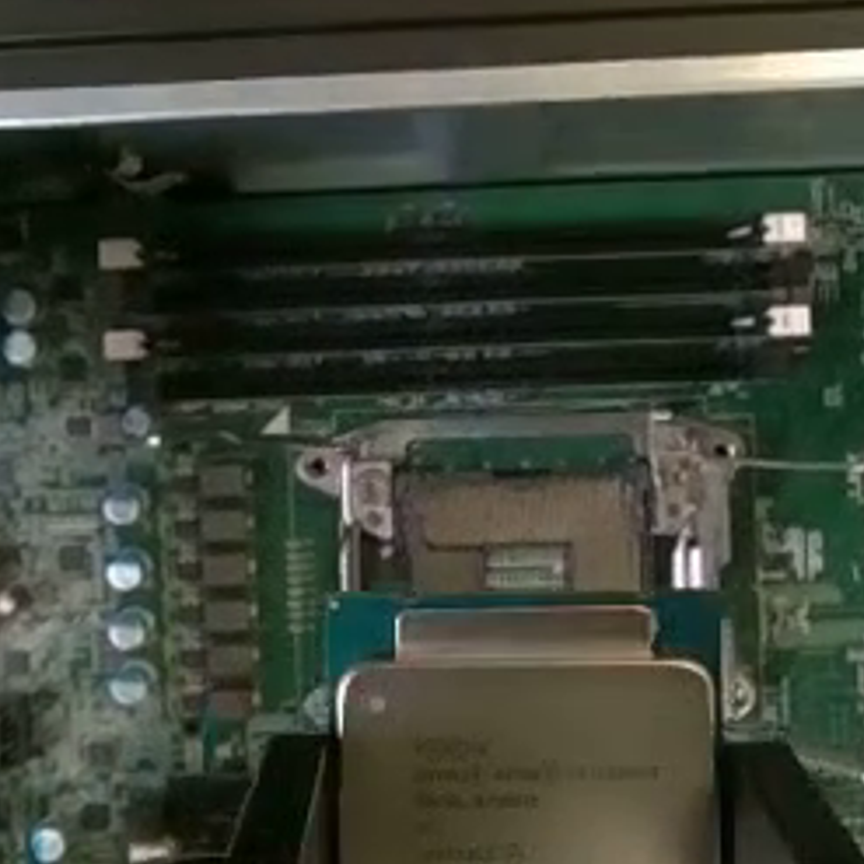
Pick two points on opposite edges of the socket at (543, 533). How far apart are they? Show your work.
Actual span: about 5.6 cm
Endpoints: (400, 533), (645, 533)
Span in pixels = 645 - 400 = 245 px
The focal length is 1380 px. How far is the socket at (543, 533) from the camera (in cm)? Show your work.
Depth = focal length * actual span / span in pixels = 1380 * 5.6 / 245 = 31.5 cm
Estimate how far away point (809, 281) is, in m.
0.322
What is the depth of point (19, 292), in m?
0.323
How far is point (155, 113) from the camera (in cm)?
17.3
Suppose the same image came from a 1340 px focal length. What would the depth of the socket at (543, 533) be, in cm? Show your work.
Depth = focal length * actual span / span in pixels = 1340 * 5.6 / 245 = 30.6 cm
